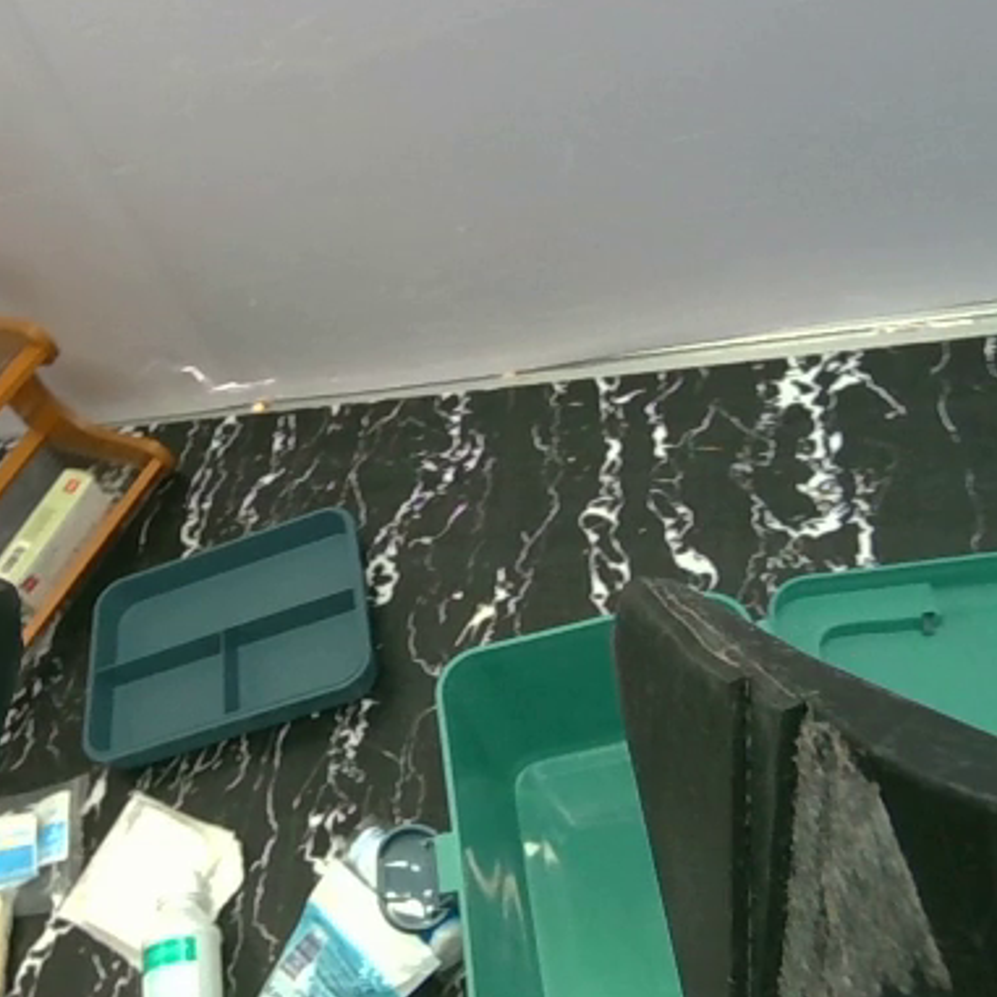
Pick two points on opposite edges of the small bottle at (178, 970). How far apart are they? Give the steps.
Physical size ≈ 4.2 cm
Edges: (145, 970), (221, 970)
Size in pixels = 221 − 145 = 76 px
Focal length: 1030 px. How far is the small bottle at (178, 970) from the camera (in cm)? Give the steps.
Depth = focal length × physical size ÷ size in pixels = 1030 × 4.2 ÷ 76 = 56.9 cm
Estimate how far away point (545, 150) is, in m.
0.69
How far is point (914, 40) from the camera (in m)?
0.58
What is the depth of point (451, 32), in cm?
64.5
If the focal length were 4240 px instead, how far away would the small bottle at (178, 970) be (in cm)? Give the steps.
Depth = focal length × physical size ÷ size in pixels = 4240 × 4.2 ÷ 76 = 234.3 cm
